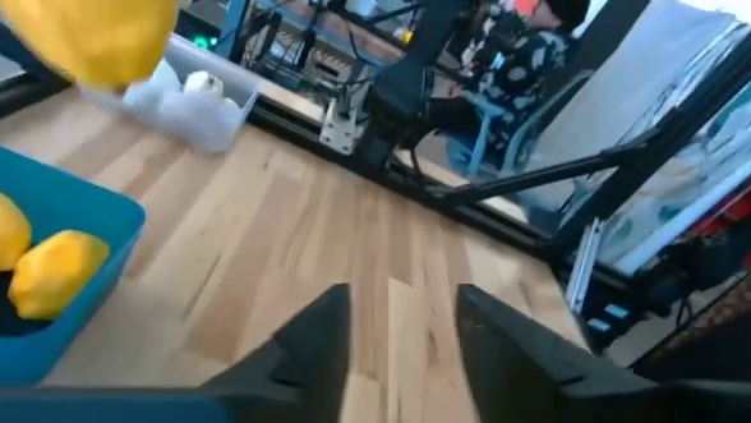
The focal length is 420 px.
> Which way to the yellow lemon seen at <56, 267> from the tool tip, left or right?
left
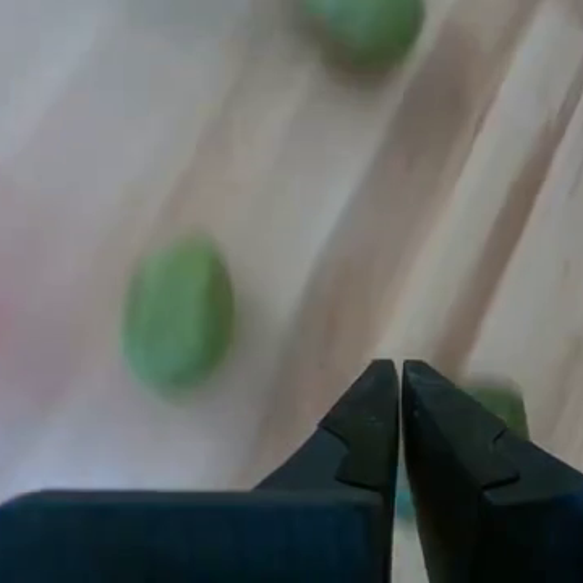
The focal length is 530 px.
> Which way to the green fruit seen at <177, 334> from the tool tip, left or right?
left
